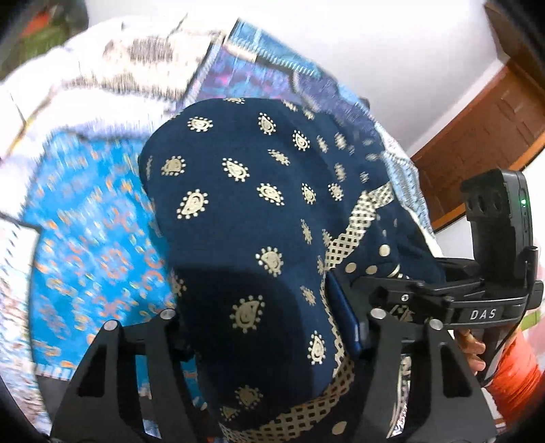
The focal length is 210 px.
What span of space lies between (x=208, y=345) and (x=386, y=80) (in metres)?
1.794

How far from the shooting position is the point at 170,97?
0.810ft

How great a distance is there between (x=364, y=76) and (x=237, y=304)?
1.665m

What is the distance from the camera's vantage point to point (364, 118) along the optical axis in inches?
16.89

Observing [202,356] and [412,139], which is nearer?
[202,356]

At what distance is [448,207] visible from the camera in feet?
4.754

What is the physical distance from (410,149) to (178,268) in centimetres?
249.3

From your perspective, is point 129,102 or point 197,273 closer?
point 197,273

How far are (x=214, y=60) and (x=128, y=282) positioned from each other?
402mm

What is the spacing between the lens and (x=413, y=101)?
51.45 inches

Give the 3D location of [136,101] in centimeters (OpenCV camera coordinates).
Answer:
(-19.3, -16.5, 21.2)

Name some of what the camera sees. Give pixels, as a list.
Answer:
- wooden door [484, 130]
- navy garment [238, 177]

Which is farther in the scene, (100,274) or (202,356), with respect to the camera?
(100,274)

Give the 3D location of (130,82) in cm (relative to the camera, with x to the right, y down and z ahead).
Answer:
(-22.2, -21.3, 21.6)

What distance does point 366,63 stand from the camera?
1057 millimetres

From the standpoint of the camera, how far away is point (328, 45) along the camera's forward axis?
3.128 feet

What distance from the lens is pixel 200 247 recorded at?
0.251 ft

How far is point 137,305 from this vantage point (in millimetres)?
151
